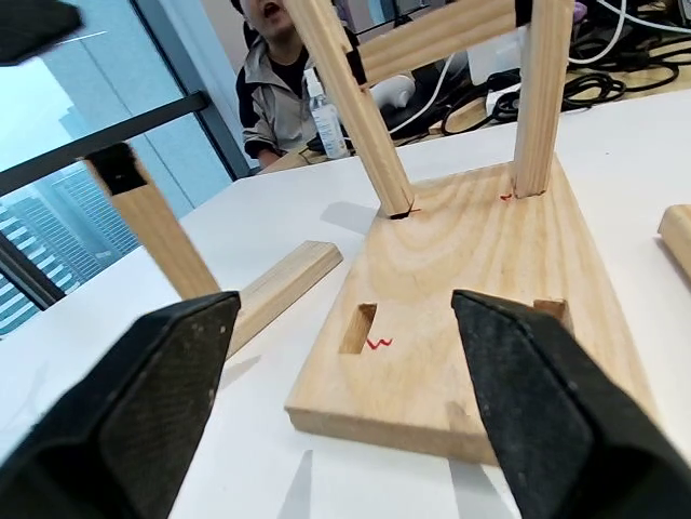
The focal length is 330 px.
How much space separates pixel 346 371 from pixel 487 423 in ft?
0.263

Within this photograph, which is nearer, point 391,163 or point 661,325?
point 661,325

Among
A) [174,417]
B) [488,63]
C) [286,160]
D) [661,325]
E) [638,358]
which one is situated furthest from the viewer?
[286,160]

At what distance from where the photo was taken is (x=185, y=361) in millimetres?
71

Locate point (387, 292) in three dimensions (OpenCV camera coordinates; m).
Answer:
(0.025, 0.008, 0.189)

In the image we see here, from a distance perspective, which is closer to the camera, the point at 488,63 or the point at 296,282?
the point at 296,282

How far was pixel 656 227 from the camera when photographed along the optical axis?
0.190 metres

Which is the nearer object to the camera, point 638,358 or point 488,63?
point 638,358

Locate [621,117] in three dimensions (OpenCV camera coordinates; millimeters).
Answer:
(267, -156, 314)

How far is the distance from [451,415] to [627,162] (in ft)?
0.860

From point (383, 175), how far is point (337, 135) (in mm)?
387

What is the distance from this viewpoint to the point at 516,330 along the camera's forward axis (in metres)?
0.068

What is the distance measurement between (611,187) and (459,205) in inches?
4.25

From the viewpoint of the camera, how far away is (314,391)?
150 millimetres

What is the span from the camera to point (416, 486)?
0.128 meters

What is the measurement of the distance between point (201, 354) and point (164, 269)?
5.10 inches

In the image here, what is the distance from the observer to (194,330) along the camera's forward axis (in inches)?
2.92

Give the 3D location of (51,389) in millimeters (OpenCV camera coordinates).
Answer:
(-255, 96, 284)

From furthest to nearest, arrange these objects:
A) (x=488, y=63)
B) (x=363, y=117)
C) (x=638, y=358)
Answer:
(x=488, y=63) → (x=363, y=117) → (x=638, y=358)

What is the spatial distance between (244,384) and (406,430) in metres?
0.118

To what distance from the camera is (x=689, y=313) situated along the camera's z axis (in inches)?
5.67

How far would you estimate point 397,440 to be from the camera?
0.133m

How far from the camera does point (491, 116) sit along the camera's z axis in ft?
1.409
